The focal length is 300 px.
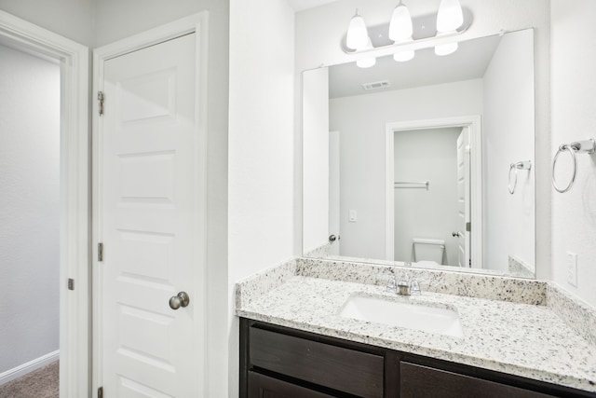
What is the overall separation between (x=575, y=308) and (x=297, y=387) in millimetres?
997

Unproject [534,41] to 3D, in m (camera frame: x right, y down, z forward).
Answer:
(1.01, -0.67, 1.27)

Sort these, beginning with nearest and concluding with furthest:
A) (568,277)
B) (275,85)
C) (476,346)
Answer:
(476,346)
(568,277)
(275,85)

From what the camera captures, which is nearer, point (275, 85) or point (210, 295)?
point (210, 295)

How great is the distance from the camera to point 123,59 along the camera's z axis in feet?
4.87

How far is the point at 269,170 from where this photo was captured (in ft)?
4.91

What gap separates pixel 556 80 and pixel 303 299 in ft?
4.49

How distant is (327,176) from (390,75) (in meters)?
0.63

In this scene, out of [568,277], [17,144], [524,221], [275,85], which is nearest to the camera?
[568,277]

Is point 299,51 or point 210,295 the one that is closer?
point 210,295

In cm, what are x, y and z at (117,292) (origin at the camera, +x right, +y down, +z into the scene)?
(-91, 47, 150)

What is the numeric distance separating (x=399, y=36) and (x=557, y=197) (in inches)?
39.2

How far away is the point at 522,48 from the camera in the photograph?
1297mm

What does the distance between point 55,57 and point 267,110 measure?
44.1 inches

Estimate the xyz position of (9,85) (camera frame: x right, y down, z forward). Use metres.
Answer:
(-2.12, -0.84, 2.19)

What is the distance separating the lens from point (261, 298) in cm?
133

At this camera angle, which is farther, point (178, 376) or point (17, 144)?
point (17, 144)

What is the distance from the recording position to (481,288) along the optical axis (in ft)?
4.42

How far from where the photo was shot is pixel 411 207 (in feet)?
5.08

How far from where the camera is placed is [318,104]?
5.67 feet

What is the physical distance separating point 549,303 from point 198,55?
5.81 feet

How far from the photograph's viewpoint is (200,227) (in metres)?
1.25

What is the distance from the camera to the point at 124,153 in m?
1.48
